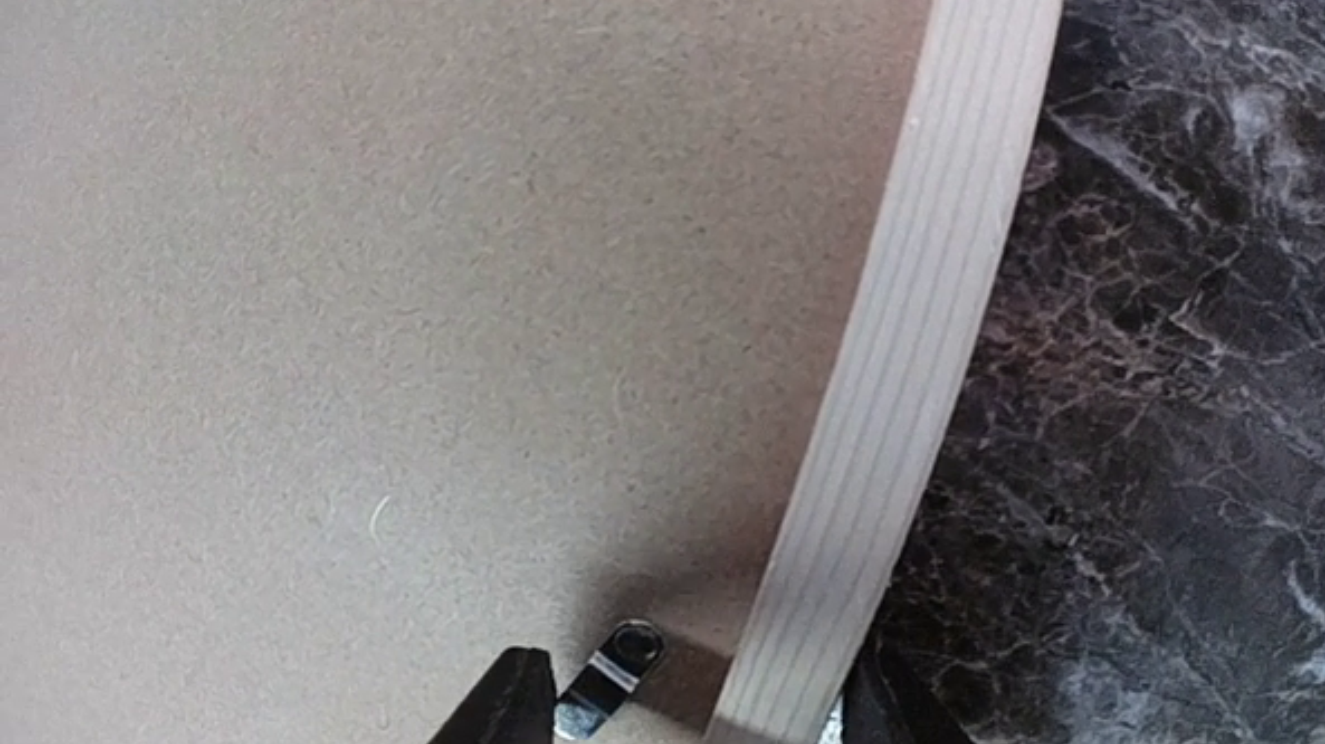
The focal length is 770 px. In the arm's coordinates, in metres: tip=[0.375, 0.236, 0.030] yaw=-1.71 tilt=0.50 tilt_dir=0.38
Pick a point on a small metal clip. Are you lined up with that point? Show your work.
Small metal clip: pixel (633, 649)
Where the gripper would land: (711, 659)
Gap right in the image ~ -0.010 m
Gap up in the image ~ 0.002 m
Image right, in the arm's axes = (cos(yaw), sin(yaw)) = (cos(-1.71), sin(-1.71)) = (-0.139, -0.990)
Image up, in the arm's axes = (-sin(yaw), cos(yaw)) = (0.990, -0.139)
Move = gap right * image right + gap up * image up = -0.010 * (-0.139, -0.990) + 0.002 * (0.990, -0.139) = (0.003, 0.010) m
Target = tip + move = (0.375, 0.236) + (0.003, 0.010) = (0.378, 0.246) m
Length of the move = sqrt(0.003**2 + 0.010**2) = 0.010 m
Lined up (within 0.02 m)? 0.010 < 0.02, so yes
